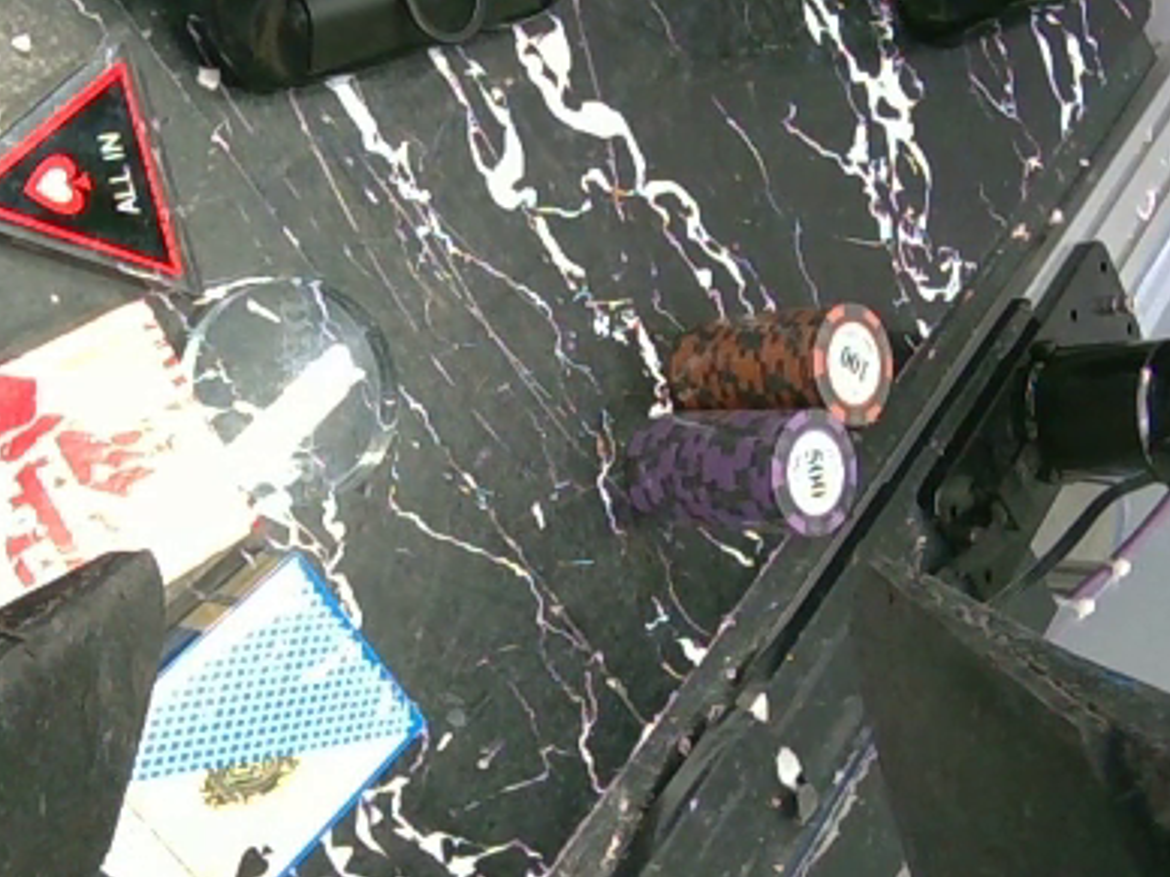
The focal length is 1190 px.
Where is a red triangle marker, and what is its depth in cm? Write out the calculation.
Pixel: (70, 182)
Endpoints: (56, 252), (110, 52)
Apparent size = sqrt((110 - 56)^2 + (252 - 52)^2) = 207 px
Real size: about 5.4 cm
Distance from the camera = focal length * real size / apparent size = 1190 * 5.4 / 207 = 31.0 cm
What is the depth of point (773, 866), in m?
0.453
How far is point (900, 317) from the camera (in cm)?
50.6
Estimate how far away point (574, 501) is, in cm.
39.5
